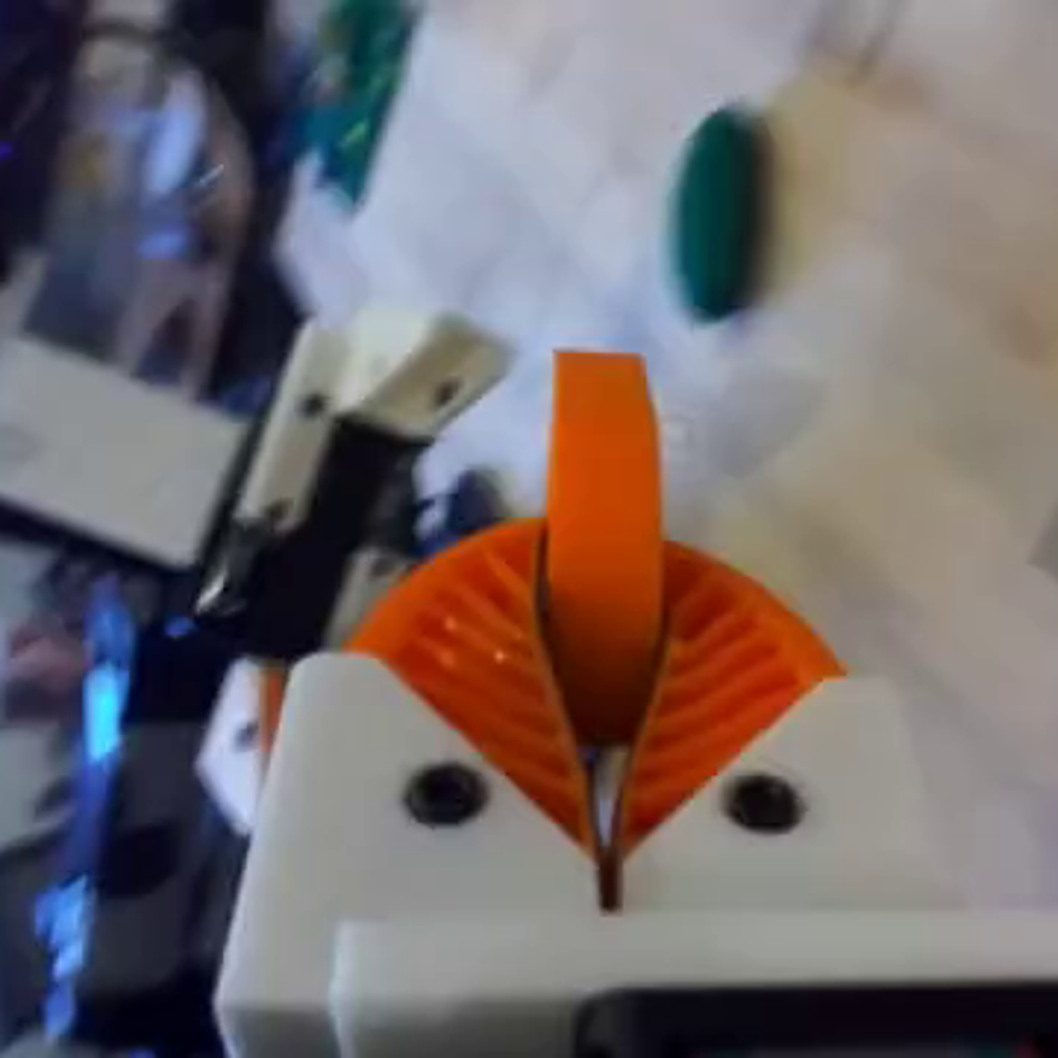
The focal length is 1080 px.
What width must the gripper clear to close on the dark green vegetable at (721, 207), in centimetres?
4.4 centimetres
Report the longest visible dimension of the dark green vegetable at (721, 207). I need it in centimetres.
8.8 centimetres
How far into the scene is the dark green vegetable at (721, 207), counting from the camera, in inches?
17.1 inches
